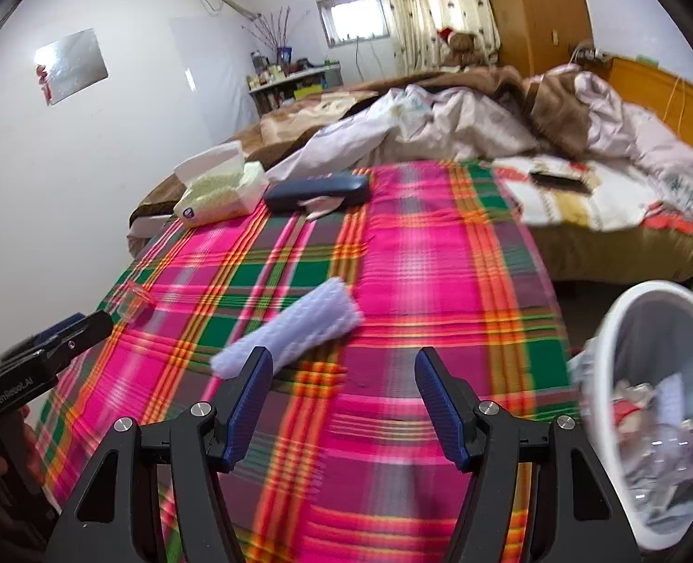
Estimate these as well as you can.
### The spot at column 172, row 489 — depth (mm)? A rough figure will do.
132 mm

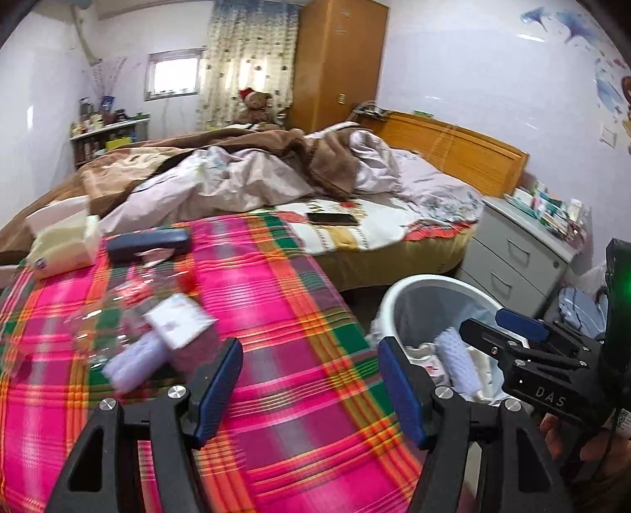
### The spot at column 391, row 198 — depth (mm)? A rough figure will do.
1090 mm

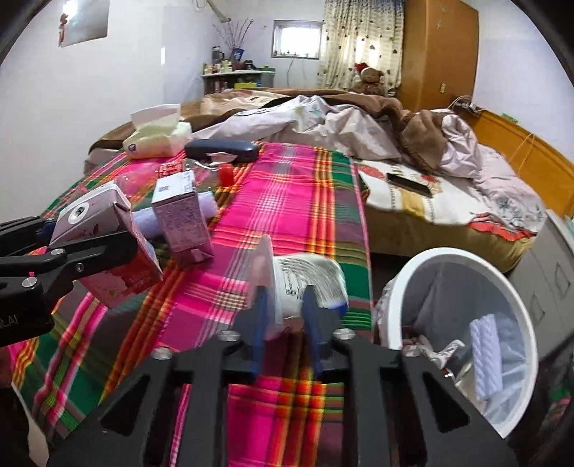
### The spot at column 329, row 87 — depth (mm)? A rough figure will do.
2020 mm

